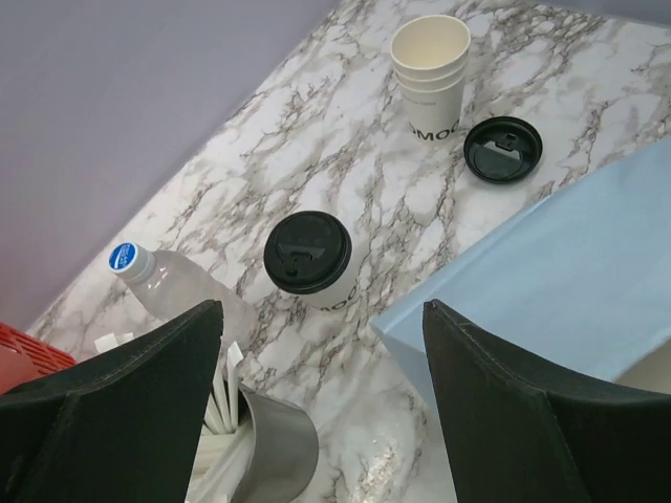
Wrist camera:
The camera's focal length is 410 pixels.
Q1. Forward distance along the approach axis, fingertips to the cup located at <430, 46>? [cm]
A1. approximately 41.9 centimetres

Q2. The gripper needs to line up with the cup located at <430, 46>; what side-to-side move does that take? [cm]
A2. 11.6 centimetres to the right

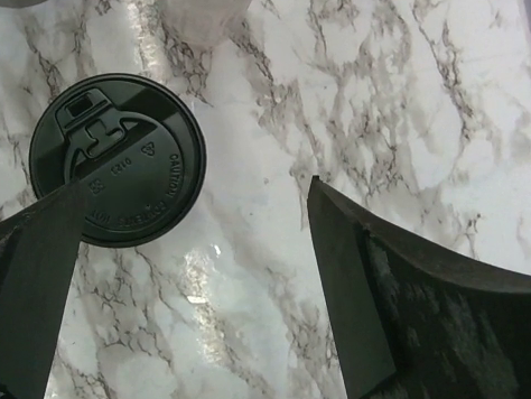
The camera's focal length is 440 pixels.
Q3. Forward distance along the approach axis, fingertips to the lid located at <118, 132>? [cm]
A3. approximately 6.3 centimetres

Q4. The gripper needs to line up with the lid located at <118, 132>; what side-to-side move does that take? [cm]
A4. 4.0 centimetres to the left

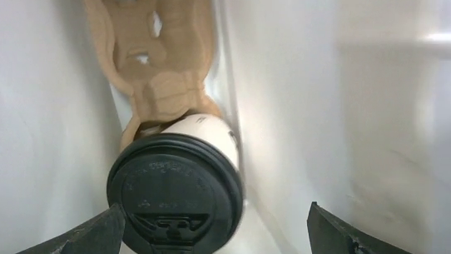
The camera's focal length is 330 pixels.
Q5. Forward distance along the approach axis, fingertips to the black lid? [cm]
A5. approximately 3.9 centimetres

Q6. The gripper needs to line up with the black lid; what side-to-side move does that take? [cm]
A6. 2.4 centimetres to the left

